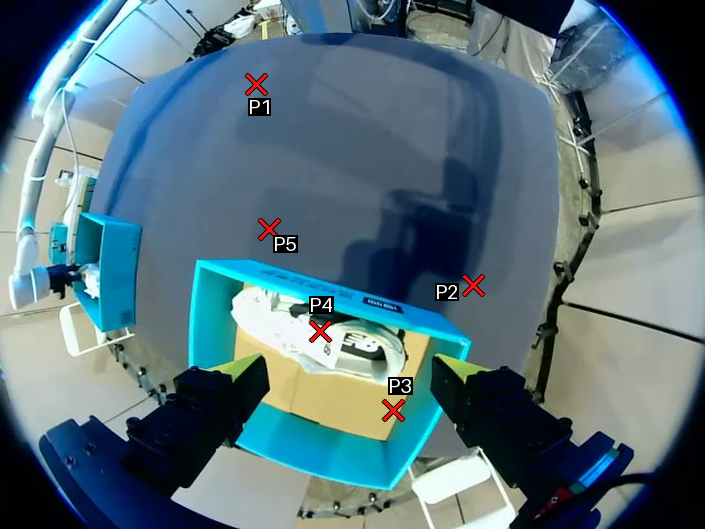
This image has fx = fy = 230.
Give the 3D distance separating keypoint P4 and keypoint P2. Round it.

0.27m

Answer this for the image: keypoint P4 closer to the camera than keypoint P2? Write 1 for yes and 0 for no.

1

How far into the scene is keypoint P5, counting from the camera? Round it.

0.41m

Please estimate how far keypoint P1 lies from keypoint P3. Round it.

0.80m

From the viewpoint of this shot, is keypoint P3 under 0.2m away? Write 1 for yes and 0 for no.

0

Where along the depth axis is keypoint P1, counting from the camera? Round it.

0.40m

